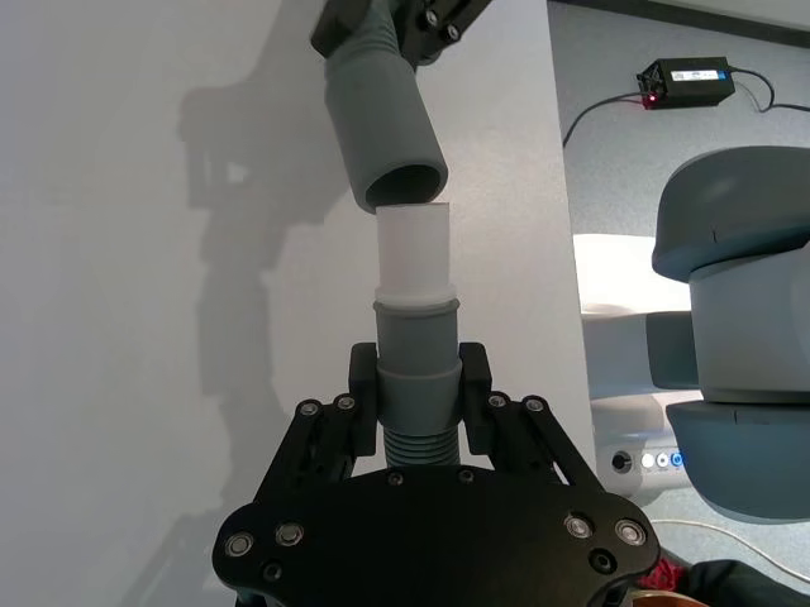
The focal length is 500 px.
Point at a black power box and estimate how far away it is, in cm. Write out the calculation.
Position in the image: (692, 81)
Edges: (640, 85), (732, 80)
Span in pixels = sqrt((732 - 640)**2 + (85 - 80)**2) = 92 px
True span ~ 23.6 cm
Depth = focal length * true span / span in pixels = 500 * 23.6 / 92 = 128.3 cm
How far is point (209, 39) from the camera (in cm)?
25.2
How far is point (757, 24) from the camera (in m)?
1.464
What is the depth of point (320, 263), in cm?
24.6
